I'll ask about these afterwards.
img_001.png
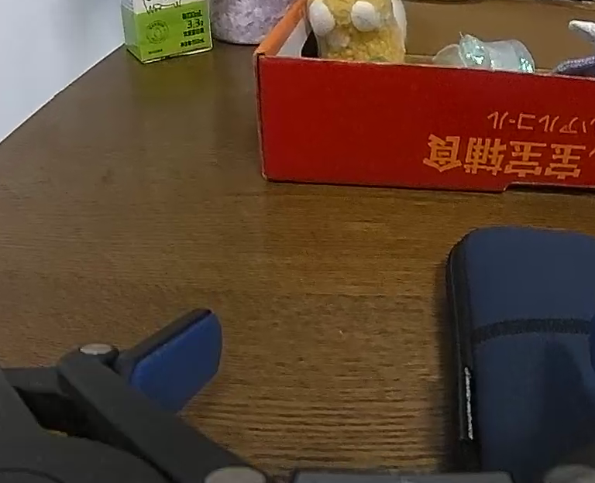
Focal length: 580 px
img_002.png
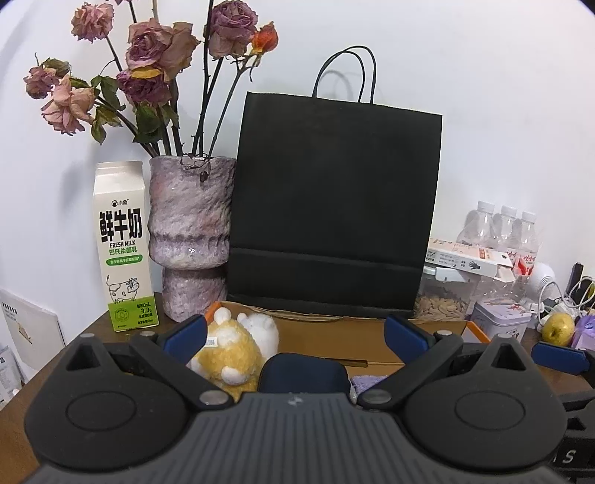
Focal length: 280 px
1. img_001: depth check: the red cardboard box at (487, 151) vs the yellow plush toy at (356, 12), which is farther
The yellow plush toy.
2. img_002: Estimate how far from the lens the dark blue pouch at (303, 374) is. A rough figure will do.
20 cm.
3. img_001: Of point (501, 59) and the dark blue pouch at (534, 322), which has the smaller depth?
The dark blue pouch at (534, 322).
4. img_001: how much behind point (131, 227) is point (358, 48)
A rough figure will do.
8 cm.
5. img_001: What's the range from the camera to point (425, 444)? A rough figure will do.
18 cm.
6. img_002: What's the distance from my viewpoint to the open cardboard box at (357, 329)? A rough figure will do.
31 cm.
